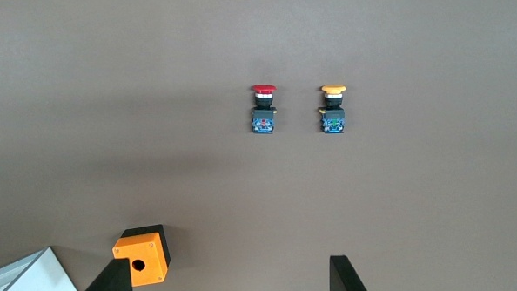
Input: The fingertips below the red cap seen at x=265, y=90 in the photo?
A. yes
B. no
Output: A
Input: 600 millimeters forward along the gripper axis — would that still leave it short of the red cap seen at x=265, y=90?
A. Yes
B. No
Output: B
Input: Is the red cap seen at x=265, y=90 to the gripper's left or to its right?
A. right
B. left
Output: A
